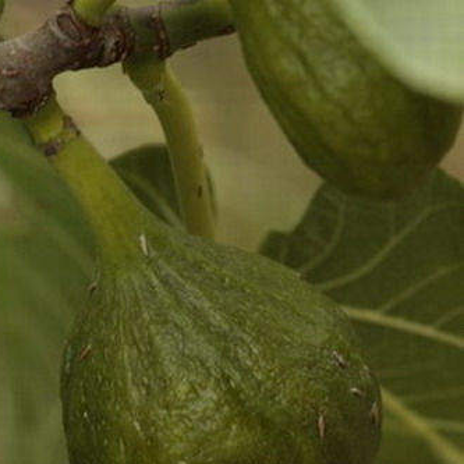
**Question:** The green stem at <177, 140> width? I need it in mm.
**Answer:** 4 mm

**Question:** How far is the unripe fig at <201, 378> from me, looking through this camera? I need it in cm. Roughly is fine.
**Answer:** 33 cm

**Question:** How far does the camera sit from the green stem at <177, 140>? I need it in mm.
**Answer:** 359 mm

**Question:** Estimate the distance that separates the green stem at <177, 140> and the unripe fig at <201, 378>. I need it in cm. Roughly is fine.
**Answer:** 4 cm

